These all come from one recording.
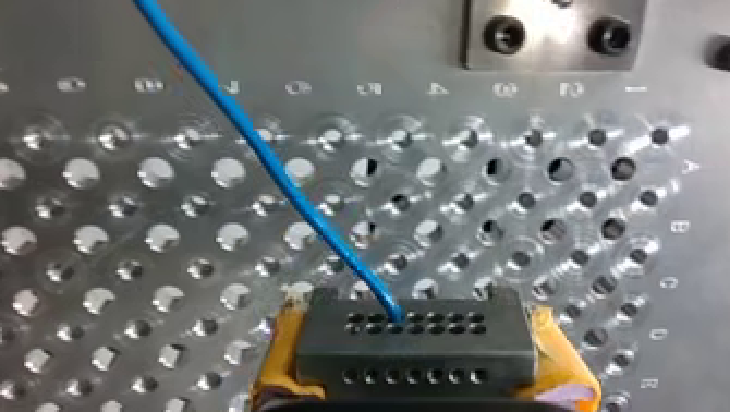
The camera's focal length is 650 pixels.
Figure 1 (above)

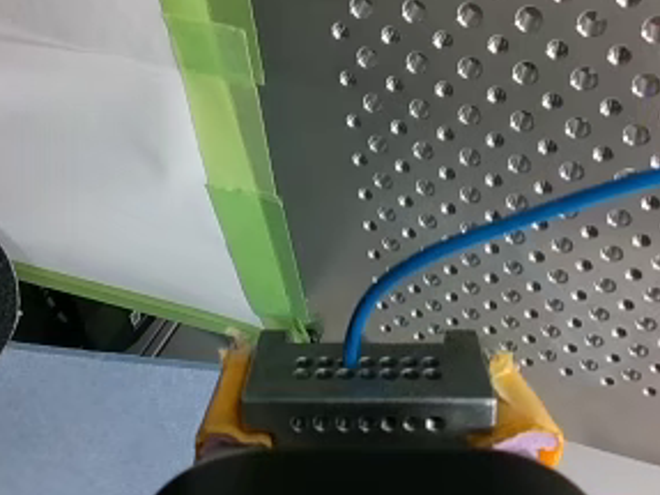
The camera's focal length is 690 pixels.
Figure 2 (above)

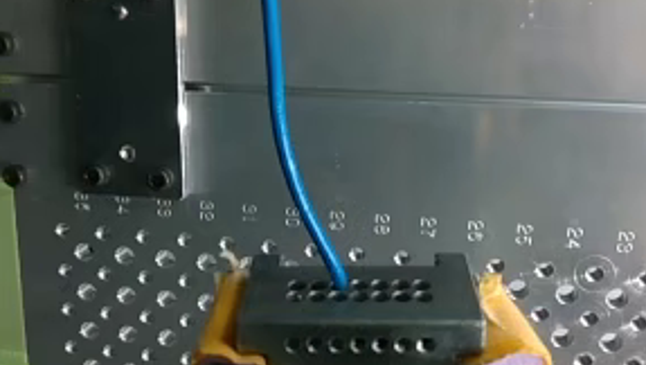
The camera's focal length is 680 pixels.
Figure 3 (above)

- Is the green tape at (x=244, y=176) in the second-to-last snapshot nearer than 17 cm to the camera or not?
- No
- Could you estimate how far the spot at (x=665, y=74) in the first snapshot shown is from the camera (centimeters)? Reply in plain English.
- Seen from the camera, the spot at (x=665, y=74) in the first snapshot shown lies at a depth of 19.4 cm.
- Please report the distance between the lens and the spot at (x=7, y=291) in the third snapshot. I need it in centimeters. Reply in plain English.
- Measured from the camera, the spot at (x=7, y=291) in the third snapshot is 33.6 cm away.
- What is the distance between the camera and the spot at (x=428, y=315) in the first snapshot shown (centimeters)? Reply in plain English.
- The spot at (x=428, y=315) in the first snapshot shown lies at roughly 11.7 cm from the camera.
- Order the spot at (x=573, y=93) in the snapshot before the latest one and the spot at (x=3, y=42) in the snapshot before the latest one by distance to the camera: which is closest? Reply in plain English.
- Of the spot at (x=3, y=42) in the snapshot before the latest one and the spot at (x=573, y=93) in the snapshot before the latest one, the one nearer the lens is the spot at (x=573, y=93) in the snapshot before the latest one.
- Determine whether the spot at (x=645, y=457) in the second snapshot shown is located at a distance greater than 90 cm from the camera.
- No
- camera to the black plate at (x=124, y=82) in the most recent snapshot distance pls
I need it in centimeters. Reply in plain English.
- The image puts the black plate at (x=124, y=82) in the most recent snapshot at a depth of 29.6 cm.
